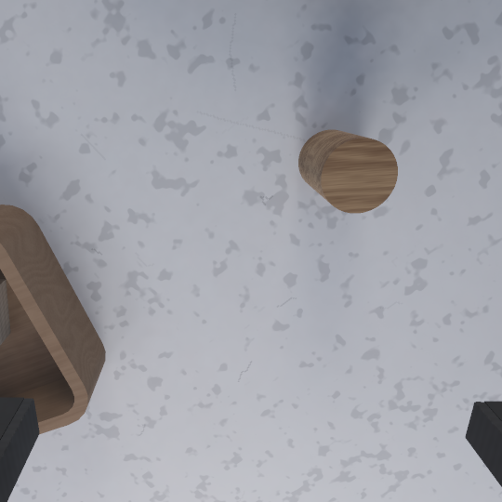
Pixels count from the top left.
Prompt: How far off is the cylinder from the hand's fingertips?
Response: Approximately 3.6 inches

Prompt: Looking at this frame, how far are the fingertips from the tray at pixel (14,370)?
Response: Approximately 6.5 inches

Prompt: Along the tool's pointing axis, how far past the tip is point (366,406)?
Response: Approximately 4.3 inches

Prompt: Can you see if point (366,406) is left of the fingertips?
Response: No

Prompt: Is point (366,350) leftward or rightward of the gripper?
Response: Right

